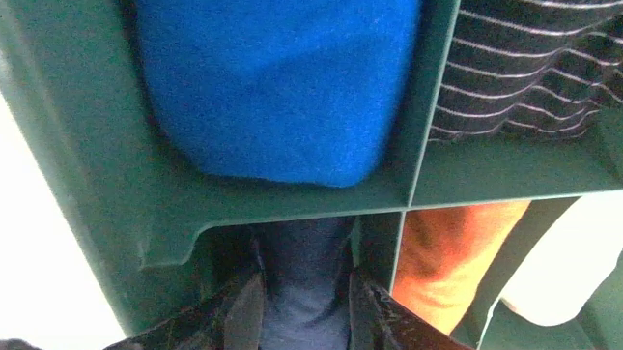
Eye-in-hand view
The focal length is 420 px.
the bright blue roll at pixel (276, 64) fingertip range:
9 cm
